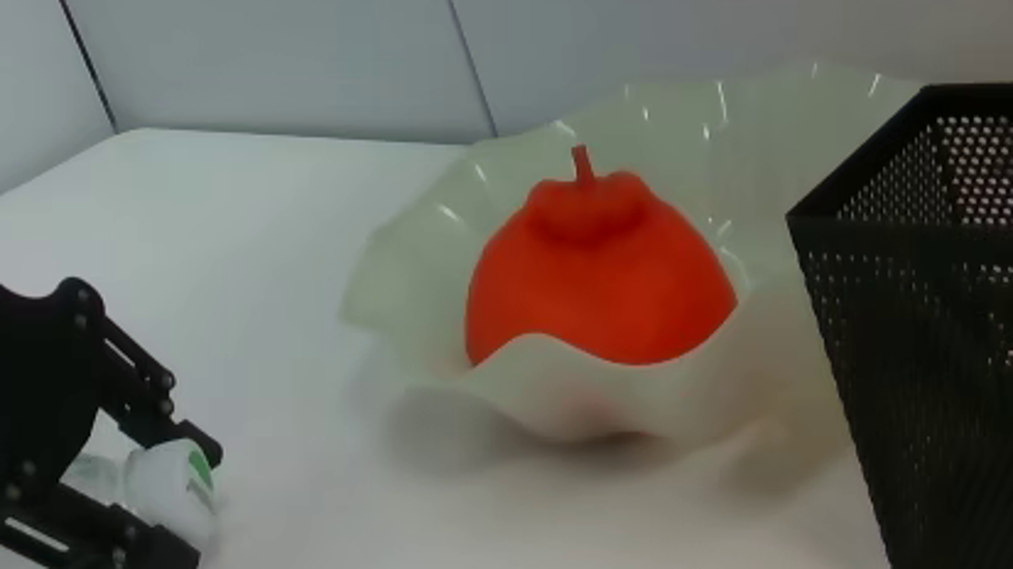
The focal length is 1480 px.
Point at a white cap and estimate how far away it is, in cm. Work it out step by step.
Pixel: (185, 474)
Edge pixels: (121, 495), (214, 495)
Span in pixels = 214 − 121 = 93 px
Real span ≈ 2.9 cm
Distance from the camera = focal length × real span / span in pixels = 1480 × 2.9 / 93 = 46.2 cm
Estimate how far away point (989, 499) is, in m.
0.331
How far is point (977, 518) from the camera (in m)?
0.336
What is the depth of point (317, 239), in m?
0.742
